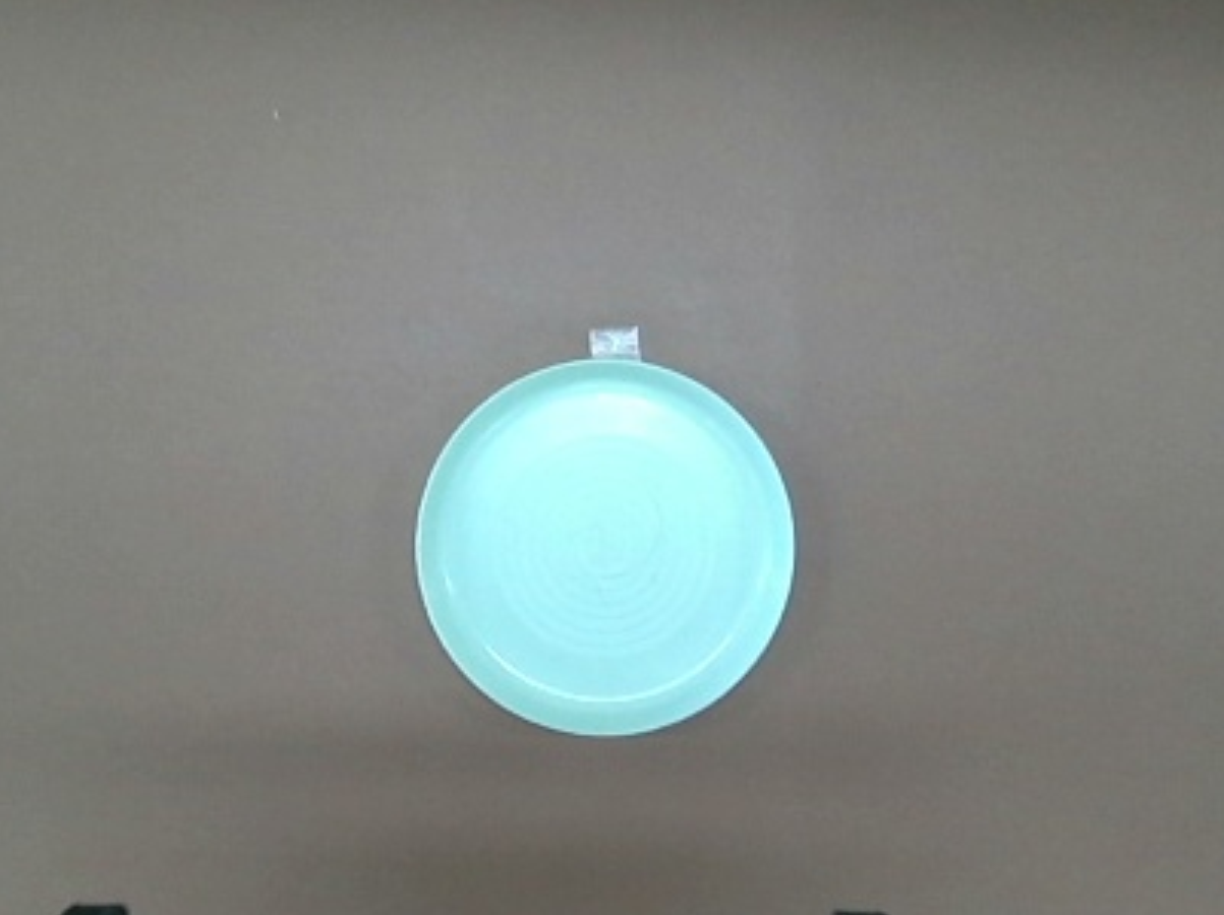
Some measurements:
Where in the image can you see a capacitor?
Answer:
I don't see a capacitor.
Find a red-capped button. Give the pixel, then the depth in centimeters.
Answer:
I'd need a view that shows the red-capped button, and this one doesn't.
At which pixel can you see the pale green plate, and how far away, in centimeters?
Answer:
(605, 547), 59 centimetres
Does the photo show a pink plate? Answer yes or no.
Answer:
no
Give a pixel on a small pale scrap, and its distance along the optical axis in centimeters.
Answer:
(612, 340), 59 centimetres
